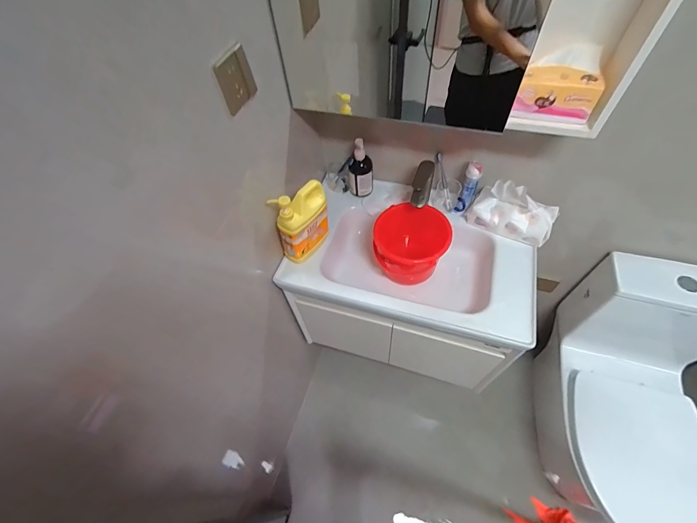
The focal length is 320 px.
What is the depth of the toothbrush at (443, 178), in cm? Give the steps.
Edge pixels: (436, 153), (448, 212)
True size across the line of sight ≈ 18.1 cm
Apparent size = √((448 − 436)² + (212 − 153)²) = 60 px
Distance from the camera = focal length × true size ÷ apparent size = 320 × 18.1 ÷ 60 = 96.5 cm
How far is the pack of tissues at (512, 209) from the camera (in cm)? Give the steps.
Edge pixels: (473, 200), (551, 231)
True size across the line of sight ≈ 23.2 cm
Apparent size = √((551 − 473)² + (231 − 200)²) = 84 px
Distance from the camera = focal length × true size ÷ apparent size = 320 × 23.2 ÷ 84 = 88.4 cm
